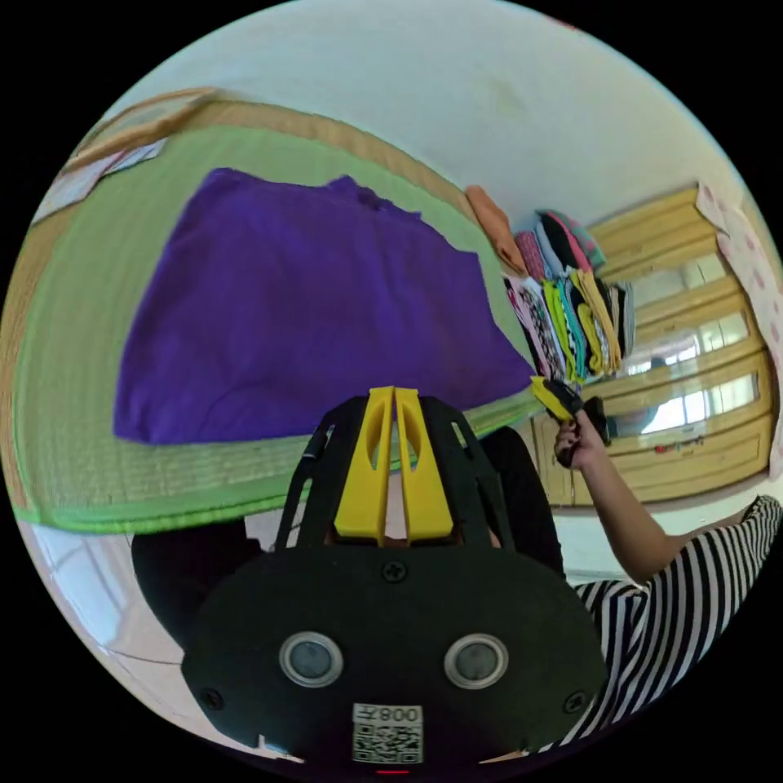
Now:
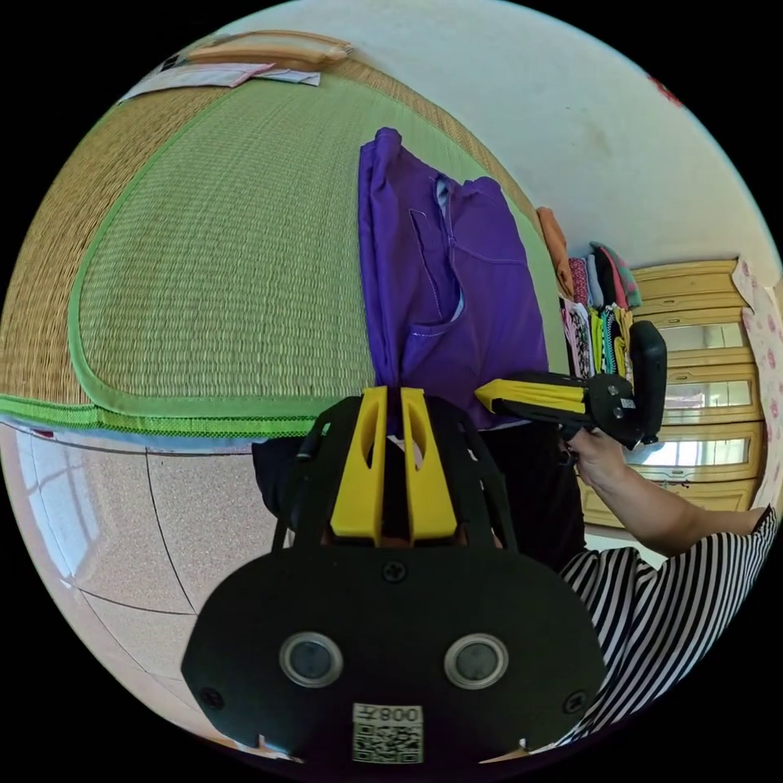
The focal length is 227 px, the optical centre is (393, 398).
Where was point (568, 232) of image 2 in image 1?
[505, 206]
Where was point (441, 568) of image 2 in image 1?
on the gripper
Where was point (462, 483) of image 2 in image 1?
on the gripper
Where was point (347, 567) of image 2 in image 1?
on the gripper
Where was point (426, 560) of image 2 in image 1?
on the gripper
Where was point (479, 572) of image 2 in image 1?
on the gripper
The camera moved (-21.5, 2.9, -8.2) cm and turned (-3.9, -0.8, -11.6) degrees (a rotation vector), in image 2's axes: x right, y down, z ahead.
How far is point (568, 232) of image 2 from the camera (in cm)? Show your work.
In image 1: (505, 206)
Lens distortion: too large to triangulate
Depth by eye ≈ 96.1 cm
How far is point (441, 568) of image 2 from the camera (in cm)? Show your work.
In image 1: it moves with the camera, so can't triangulate
Depth by eye ≈ 4.7 cm
